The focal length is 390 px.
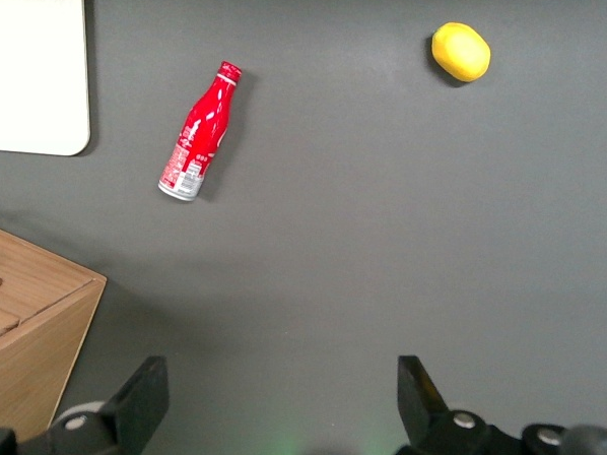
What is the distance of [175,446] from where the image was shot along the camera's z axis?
0.650 metres

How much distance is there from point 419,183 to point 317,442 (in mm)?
455

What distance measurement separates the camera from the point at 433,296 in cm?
59.4

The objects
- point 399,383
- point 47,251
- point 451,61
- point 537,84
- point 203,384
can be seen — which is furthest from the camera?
point 203,384

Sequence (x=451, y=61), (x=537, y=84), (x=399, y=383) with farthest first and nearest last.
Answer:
(x=537, y=84), (x=451, y=61), (x=399, y=383)

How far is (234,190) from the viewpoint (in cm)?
56.0

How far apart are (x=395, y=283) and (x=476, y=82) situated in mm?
304

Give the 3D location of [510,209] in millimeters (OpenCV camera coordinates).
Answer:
(300, -26, 566)

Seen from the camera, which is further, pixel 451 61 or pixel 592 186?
pixel 592 186

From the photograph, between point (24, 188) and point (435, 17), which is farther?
point (24, 188)

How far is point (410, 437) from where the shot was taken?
0.116 meters

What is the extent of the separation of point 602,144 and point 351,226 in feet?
1.215

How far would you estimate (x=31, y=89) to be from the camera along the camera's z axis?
20.83 inches

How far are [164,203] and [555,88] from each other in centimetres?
56.7

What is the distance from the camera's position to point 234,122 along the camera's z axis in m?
0.540

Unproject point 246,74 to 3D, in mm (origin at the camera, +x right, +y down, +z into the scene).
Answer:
(-77, -206, 527)

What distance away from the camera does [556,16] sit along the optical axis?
511mm

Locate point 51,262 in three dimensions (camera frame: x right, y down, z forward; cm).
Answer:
(-35.8, 5.0, 54.9)

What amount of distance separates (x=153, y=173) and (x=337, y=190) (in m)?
0.262

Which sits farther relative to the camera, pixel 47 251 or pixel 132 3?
pixel 47 251

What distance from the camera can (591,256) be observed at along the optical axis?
1.905 ft

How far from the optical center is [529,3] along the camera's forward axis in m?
0.508

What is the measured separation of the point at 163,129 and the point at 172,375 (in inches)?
15.04
